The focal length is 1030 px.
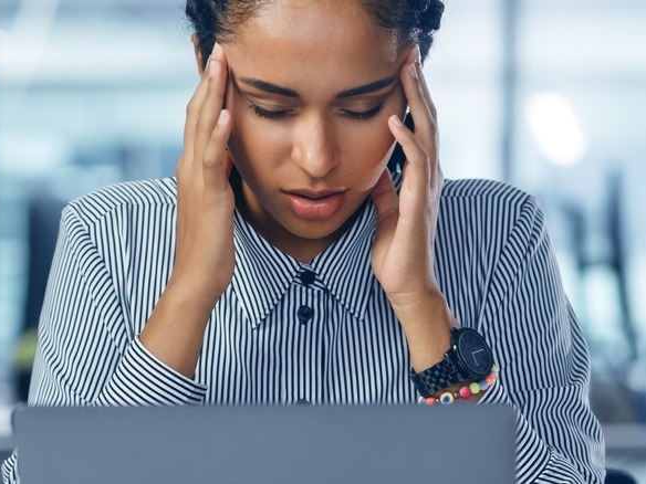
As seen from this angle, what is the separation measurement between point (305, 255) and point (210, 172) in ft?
0.72

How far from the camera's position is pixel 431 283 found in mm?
1296

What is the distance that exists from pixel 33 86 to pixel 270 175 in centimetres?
475

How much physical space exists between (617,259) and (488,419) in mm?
2380

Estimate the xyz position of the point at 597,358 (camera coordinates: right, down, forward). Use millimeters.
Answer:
(834, 354, 3141)

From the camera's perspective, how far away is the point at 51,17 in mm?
5687

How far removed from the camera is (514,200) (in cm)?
151

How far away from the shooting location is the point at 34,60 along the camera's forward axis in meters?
5.70

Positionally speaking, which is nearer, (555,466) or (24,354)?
(555,466)

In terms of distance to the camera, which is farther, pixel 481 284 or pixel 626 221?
pixel 626 221

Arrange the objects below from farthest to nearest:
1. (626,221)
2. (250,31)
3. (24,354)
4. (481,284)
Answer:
1. (626,221)
2. (24,354)
3. (481,284)
4. (250,31)

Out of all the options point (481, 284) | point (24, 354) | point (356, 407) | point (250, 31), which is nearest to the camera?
point (356, 407)

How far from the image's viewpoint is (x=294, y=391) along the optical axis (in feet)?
4.42

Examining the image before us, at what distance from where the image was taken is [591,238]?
4.07 m

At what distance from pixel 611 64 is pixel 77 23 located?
2.92 metres

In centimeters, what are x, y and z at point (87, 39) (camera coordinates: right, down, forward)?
(-131, -113, 568)

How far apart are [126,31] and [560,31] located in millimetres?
2358

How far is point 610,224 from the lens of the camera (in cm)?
310

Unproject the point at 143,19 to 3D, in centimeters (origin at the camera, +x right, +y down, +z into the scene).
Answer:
(-100, -124, 568)

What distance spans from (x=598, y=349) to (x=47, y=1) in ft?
12.5

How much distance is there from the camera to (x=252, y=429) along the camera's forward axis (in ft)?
2.42

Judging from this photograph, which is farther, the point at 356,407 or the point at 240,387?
the point at 240,387

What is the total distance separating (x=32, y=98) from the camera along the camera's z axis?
18.6ft
